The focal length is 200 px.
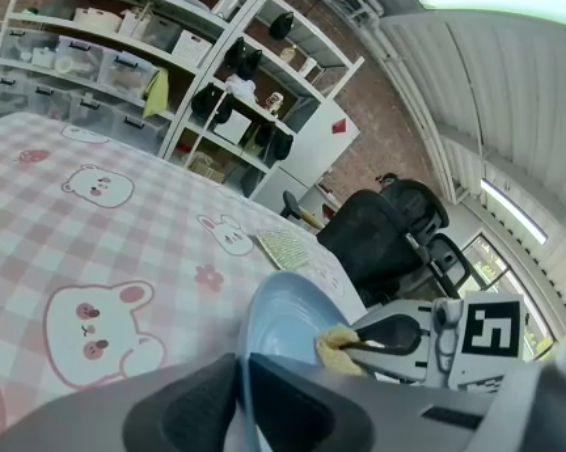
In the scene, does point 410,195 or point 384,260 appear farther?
point 384,260

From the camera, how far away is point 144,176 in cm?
24.4

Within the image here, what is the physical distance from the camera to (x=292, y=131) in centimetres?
181.1

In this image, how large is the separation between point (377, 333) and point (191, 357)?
22.8 centimetres

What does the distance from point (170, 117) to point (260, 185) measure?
3.437 feet

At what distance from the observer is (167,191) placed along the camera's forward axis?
0.830 feet

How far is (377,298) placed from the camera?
105.3cm

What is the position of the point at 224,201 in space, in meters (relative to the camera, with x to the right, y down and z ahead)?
(-0.105, -0.048, 0.354)

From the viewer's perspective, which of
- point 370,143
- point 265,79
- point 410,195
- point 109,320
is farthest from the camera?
point 370,143

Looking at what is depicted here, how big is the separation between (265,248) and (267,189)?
1906mm

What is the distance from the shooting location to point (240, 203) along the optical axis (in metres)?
0.394

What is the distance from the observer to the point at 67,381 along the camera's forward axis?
0.046 meters

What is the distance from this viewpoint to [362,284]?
0.945m

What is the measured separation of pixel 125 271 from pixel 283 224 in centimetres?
36.9

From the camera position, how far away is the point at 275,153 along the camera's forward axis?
1870 mm

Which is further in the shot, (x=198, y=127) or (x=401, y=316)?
(x=198, y=127)

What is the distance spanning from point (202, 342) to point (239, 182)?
7.919 feet

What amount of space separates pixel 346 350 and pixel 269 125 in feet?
5.902

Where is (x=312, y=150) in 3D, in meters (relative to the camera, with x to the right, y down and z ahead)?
(0.310, -0.766, 2.018)

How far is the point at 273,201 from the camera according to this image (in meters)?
2.271

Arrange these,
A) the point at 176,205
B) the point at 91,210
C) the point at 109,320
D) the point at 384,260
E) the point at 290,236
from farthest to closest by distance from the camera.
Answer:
1. the point at 384,260
2. the point at 290,236
3. the point at 176,205
4. the point at 91,210
5. the point at 109,320

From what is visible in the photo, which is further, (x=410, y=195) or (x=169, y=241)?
(x=410, y=195)

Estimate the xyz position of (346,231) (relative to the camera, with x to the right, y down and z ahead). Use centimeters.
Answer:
(23.0, 1.6, 72.6)
